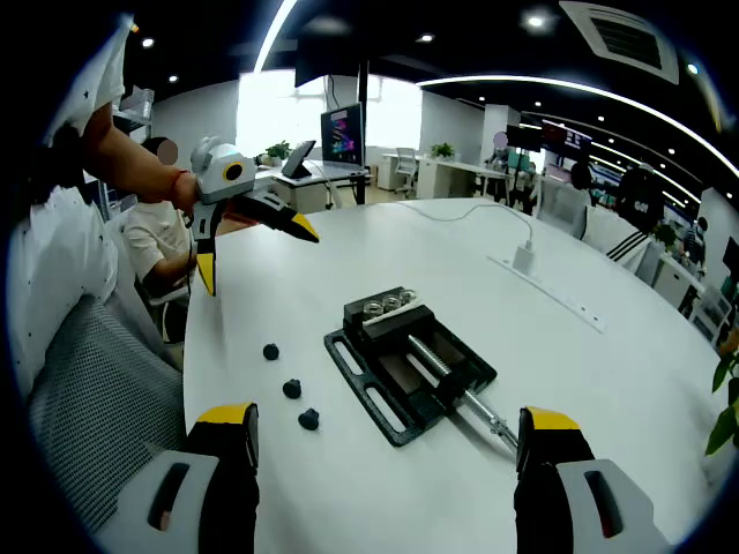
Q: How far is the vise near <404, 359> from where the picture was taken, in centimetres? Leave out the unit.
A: 23.3
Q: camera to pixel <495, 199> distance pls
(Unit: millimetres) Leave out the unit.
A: 3437
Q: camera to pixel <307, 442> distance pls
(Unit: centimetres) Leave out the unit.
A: 17.7
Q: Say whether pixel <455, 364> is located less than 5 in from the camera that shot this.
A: no
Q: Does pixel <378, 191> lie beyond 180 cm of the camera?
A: yes
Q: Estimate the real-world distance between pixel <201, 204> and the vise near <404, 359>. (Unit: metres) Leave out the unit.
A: 0.307
